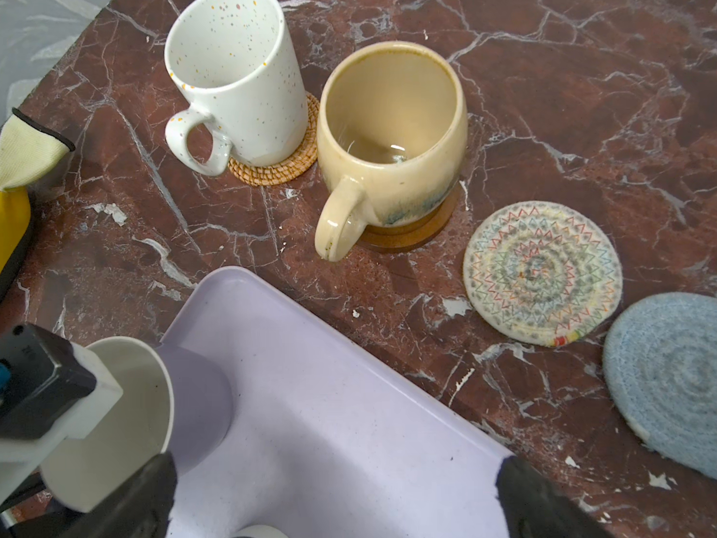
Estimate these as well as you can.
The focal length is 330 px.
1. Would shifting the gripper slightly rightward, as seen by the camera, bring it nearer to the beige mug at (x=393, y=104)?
yes
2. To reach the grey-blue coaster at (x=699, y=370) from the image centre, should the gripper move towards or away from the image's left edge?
away from
